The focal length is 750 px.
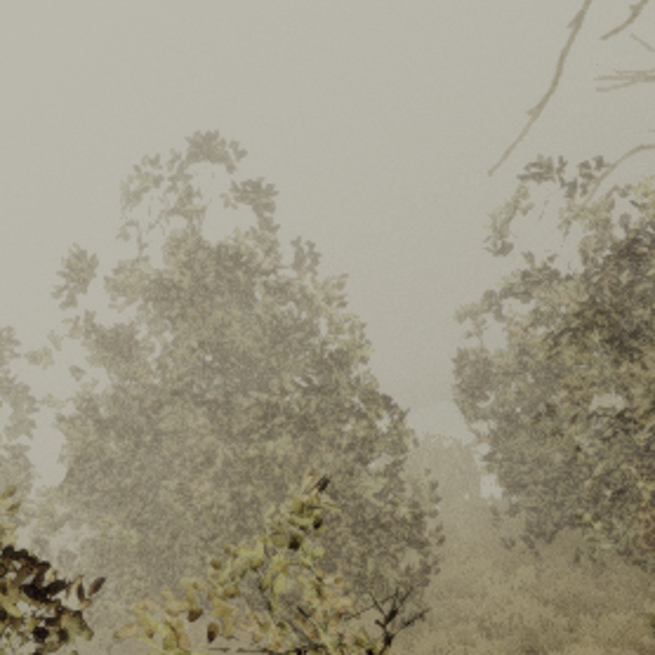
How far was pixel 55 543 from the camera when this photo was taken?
21.3 metres

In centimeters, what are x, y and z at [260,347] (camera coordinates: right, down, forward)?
(-91, 28, 976)

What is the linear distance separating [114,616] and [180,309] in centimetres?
476

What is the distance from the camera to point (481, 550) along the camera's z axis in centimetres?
1244

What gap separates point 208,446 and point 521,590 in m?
4.84

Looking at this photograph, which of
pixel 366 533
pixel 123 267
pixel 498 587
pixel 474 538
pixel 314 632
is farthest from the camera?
pixel 474 538

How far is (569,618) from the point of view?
9.15 m

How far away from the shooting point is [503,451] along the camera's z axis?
11966 mm

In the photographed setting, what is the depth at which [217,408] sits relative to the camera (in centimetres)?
1005

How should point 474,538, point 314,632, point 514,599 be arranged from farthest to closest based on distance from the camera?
point 474,538, point 514,599, point 314,632

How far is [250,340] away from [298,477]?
2.26 meters

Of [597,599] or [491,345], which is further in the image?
[491,345]

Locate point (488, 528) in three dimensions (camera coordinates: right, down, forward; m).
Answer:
(2.71, 3.50, 13.21)

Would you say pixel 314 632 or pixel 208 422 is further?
pixel 208 422

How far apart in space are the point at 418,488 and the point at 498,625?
6.70 feet

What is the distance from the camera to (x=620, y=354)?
22.5 feet

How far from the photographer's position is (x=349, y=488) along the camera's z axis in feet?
27.3

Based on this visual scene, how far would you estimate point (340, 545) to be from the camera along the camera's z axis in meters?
8.86

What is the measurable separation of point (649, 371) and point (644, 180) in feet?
5.11

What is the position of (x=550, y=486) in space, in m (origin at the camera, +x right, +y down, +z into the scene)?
(3.24, 2.39, 11.46)

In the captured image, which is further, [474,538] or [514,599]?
[474,538]

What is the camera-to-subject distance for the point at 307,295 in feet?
32.6

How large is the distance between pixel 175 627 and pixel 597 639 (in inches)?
318
